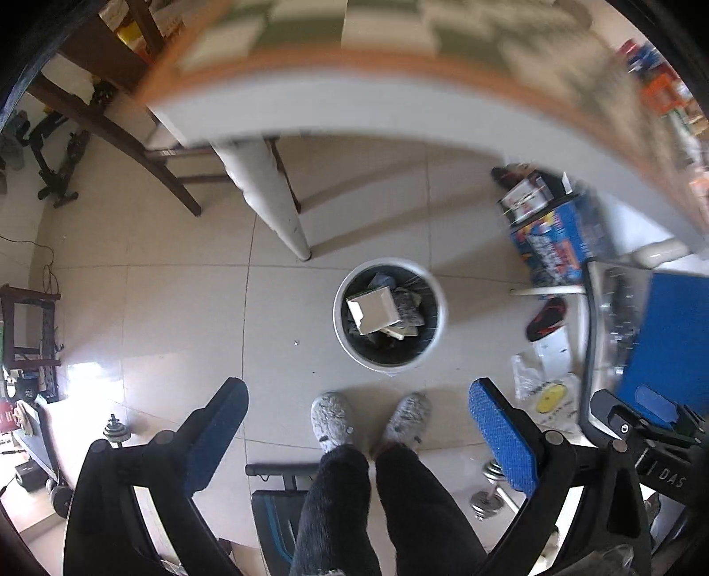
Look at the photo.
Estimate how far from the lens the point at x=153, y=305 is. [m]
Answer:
0.818 m.
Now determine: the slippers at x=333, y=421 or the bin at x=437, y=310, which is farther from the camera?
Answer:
The slippers.
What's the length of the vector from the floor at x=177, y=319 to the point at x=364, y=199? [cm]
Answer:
78.4 cm.
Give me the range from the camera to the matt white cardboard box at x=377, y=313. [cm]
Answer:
53.3 cm.
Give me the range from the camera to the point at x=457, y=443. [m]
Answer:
0.816 m.
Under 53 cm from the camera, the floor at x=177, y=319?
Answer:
No.
